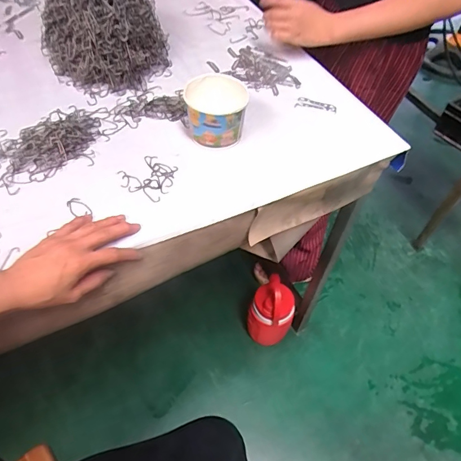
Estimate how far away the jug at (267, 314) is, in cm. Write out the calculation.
Edge pixels: (279, 277), (252, 340)
Actual size ≈ 19.4 cm
Size in pixels = √((279 - 252)² + (340 - 277)²) = 69 px
Focal length ≈ 400 px
Distance from the camera = focal length · actual size / size in pixels = 400 · 19.4 / 69 = 112.5 cm
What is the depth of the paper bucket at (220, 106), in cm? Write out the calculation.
Edge pixels: (216, 73), (216, 147)
Actual size ≈ 10.9 cm
Size in pixels = 147 - 73 = 74 px
Distance from the camera = focal length · actual size / size in pixels = 400 · 10.9 / 74 = 58.9 cm
